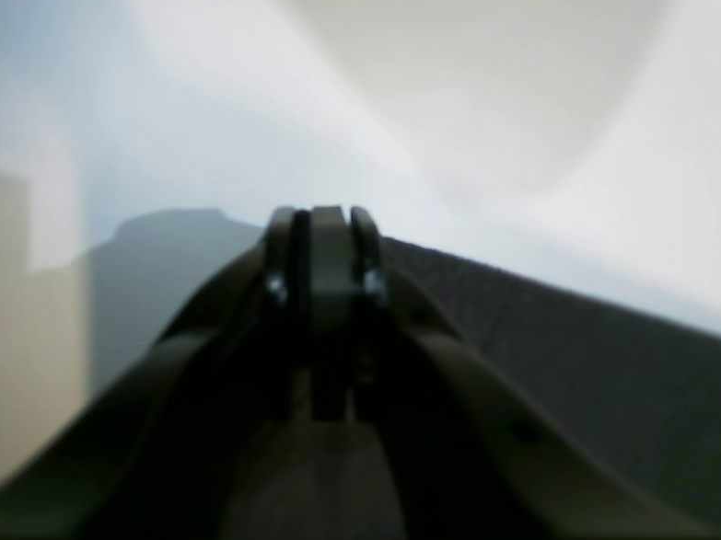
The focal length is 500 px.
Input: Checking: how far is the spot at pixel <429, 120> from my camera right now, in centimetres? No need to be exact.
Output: 18 cm
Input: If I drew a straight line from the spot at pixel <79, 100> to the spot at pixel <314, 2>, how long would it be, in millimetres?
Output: 85 mm
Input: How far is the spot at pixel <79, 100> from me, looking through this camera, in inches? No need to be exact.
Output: 6 in
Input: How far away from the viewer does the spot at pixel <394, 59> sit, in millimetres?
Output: 180 mm
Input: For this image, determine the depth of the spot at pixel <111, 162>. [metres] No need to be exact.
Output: 0.16 m
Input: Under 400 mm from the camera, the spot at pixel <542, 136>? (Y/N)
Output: Y
